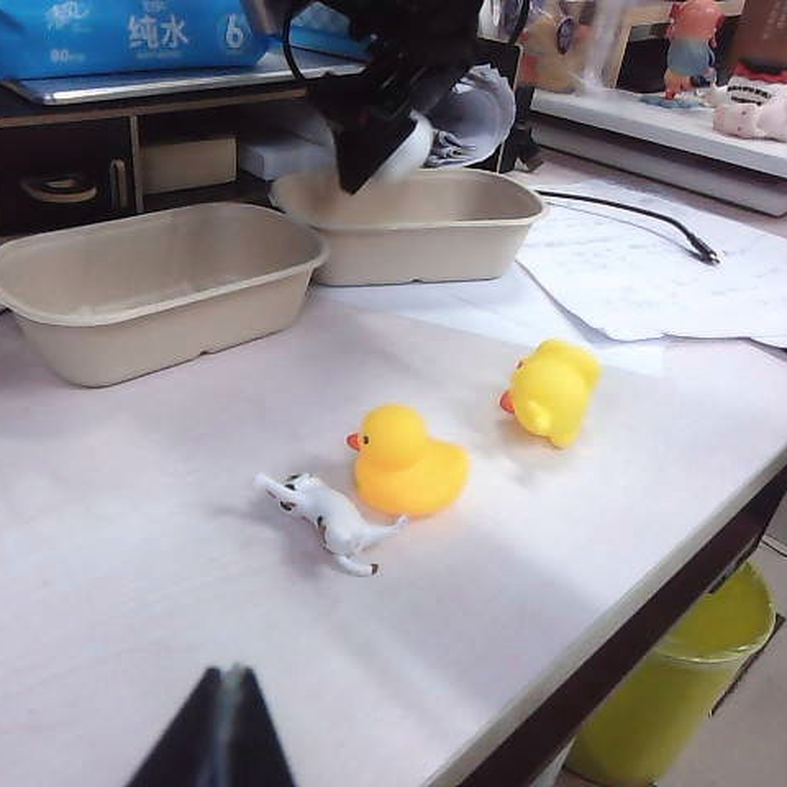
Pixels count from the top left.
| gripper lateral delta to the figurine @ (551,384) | 12.2 centimeters right |
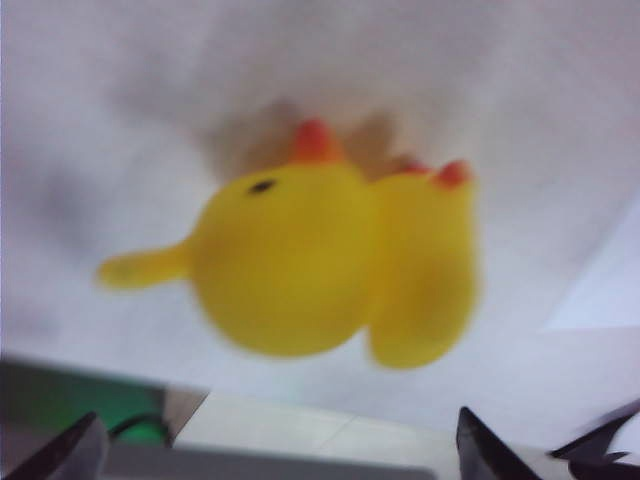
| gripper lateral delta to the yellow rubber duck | 0.6 centimeters right |
